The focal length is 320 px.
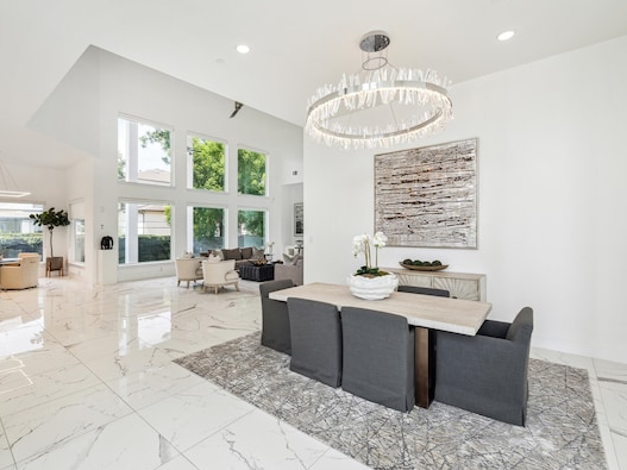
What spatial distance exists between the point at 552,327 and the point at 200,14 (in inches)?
194

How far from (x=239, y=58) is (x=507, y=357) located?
3.85 m

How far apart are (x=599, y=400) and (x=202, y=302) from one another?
5.54m

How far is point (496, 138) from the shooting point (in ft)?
13.3

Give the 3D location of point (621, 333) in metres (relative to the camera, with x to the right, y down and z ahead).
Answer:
(3.13, 1.01, 3.47)

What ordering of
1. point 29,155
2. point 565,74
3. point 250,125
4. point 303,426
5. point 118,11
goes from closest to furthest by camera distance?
point 303,426 < point 118,11 < point 565,74 < point 29,155 < point 250,125

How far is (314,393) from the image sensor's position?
8.95 feet

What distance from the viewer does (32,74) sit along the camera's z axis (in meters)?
3.70

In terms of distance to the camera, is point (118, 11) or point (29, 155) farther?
point (29, 155)

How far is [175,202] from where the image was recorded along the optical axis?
9436 millimetres

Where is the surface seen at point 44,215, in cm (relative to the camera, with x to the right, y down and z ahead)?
(-748, -53, 830)

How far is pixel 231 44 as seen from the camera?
3.30m

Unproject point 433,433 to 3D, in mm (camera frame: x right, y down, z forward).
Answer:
(807, 1353, 2233)

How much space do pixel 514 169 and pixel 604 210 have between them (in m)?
0.93

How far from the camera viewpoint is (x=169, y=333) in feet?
13.7

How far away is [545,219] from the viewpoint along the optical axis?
3.79 m

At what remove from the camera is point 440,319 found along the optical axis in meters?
2.41

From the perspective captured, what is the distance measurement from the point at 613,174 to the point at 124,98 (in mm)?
9836

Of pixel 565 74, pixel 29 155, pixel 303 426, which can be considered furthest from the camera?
pixel 29 155

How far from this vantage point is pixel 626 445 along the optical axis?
7.21 feet

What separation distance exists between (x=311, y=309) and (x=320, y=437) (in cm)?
96

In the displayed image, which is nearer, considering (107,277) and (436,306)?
(436,306)
